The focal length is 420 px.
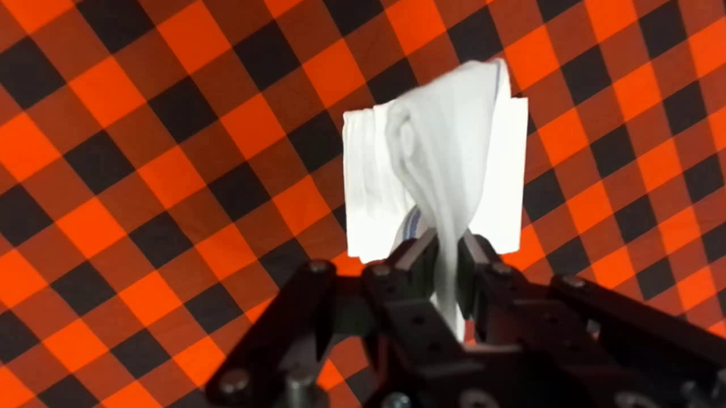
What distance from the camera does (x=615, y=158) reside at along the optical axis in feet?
1.329

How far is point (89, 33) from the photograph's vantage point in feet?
1.027

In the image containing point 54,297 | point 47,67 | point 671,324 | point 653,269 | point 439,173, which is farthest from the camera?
point 653,269

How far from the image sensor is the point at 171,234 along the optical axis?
0.368 metres

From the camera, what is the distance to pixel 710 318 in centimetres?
48.3

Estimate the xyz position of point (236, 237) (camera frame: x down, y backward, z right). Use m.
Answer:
(0.029, -0.377, -0.114)

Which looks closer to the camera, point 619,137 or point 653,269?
point 619,137

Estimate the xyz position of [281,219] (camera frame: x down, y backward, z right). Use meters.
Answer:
(0.013, -0.378, -0.074)

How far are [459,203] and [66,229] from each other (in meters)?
0.351

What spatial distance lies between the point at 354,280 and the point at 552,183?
1.111ft

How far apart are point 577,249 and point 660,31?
215 millimetres

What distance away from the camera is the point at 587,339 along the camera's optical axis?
0.092m

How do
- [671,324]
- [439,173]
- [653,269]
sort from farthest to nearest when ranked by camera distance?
[653,269] → [439,173] → [671,324]

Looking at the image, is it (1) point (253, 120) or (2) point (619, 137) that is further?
(2) point (619, 137)

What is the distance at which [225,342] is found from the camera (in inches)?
16.14

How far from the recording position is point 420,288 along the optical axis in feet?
0.398

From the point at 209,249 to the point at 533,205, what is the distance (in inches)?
12.24

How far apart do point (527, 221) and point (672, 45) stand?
0.205 m

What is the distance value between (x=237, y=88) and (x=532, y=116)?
260mm

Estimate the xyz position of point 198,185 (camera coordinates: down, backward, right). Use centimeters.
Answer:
(-1.7, -35.7, -14.1)

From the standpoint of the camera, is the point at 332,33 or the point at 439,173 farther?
the point at 332,33

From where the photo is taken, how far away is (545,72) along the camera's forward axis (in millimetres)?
370

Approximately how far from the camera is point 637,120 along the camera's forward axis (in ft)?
1.302
